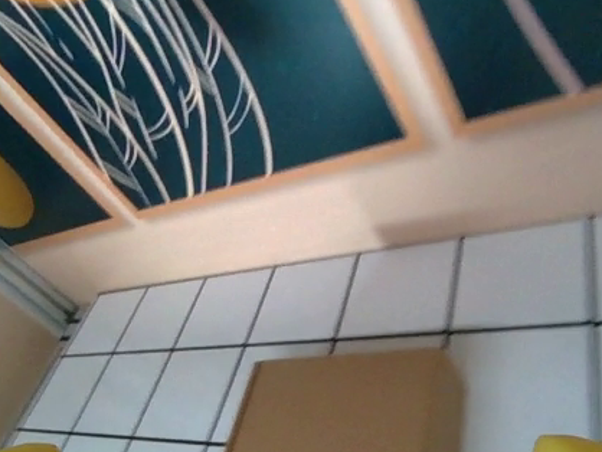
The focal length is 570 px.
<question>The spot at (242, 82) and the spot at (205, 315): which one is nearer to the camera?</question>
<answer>spot at (242, 82)</answer>
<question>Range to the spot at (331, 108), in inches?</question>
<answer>17.2</answer>
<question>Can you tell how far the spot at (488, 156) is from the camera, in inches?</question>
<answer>16.8</answer>
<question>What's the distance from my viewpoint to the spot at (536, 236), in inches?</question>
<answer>17.9</answer>
